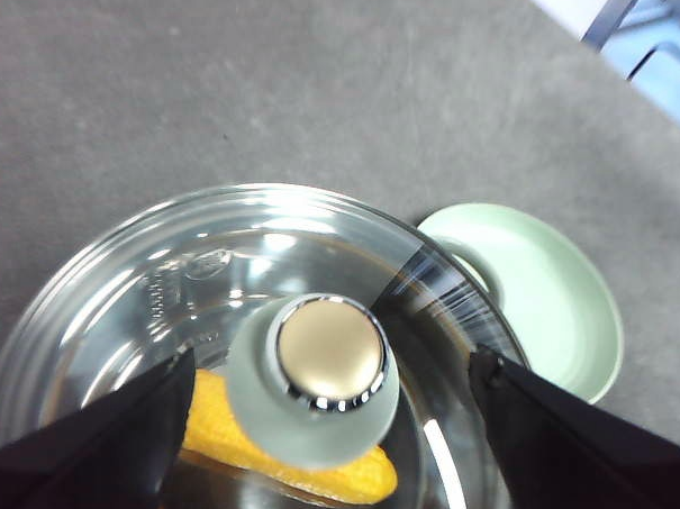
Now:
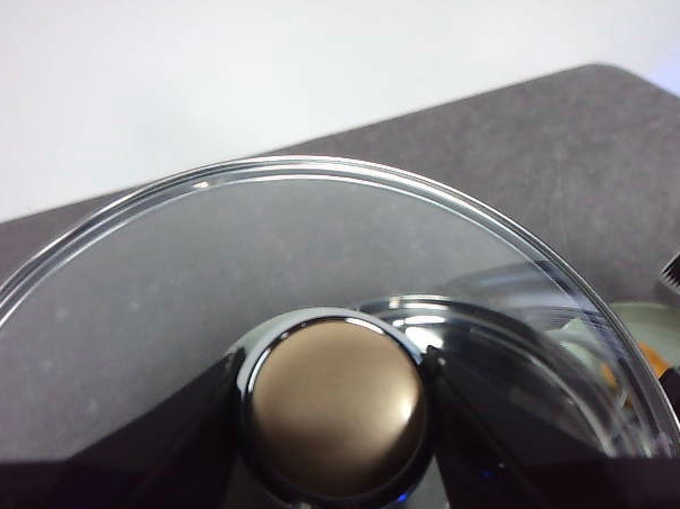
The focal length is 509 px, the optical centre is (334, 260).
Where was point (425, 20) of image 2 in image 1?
out of view
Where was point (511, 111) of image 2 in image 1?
out of view
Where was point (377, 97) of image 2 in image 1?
out of view
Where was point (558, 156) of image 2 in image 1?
[410, 36]
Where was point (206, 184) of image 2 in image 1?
moved
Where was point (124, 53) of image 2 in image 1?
out of view
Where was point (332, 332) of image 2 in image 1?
moved
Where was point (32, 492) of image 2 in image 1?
on the gripper
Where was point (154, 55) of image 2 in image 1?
out of view
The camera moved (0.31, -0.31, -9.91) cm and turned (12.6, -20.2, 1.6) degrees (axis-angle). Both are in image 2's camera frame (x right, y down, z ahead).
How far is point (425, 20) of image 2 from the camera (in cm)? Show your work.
Match in image 1: out of view, so can't triangulate
Depth ≈ 76.4 cm
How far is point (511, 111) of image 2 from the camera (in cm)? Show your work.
Match in image 1: out of view, so can't triangulate
Depth ≈ 84.8 cm
